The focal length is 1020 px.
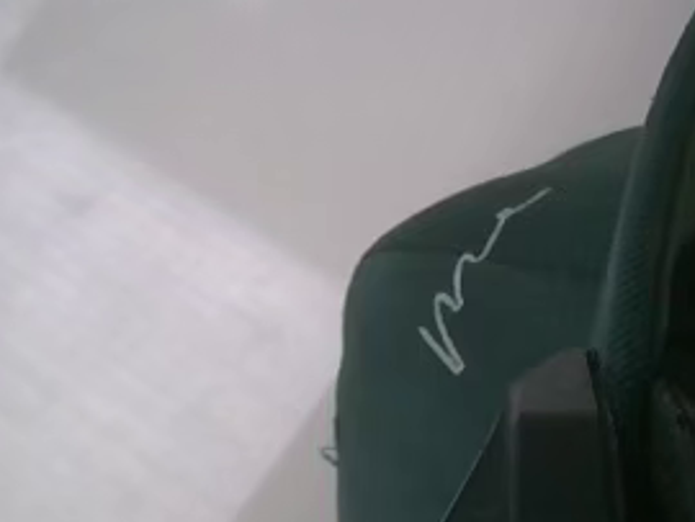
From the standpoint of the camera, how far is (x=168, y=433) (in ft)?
2.313

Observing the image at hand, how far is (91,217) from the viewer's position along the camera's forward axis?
746 millimetres

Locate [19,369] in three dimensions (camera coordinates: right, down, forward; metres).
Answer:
(-0.218, 0.074, 0.732)

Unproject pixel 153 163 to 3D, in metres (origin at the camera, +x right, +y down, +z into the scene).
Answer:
(-0.132, -0.068, 0.748)

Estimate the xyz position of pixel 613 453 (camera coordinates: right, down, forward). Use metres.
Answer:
(0.019, 0.014, 0.070)

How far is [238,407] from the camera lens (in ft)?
2.296

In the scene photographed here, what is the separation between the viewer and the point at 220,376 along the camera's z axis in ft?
2.319

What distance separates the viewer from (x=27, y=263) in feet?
2.451

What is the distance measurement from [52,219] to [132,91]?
4.20 inches

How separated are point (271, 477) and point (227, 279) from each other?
5.46 inches

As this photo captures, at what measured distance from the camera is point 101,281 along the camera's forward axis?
73.5 cm

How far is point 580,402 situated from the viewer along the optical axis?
0.075 m

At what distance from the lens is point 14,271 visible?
747mm

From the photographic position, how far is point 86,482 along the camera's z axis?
2.322ft
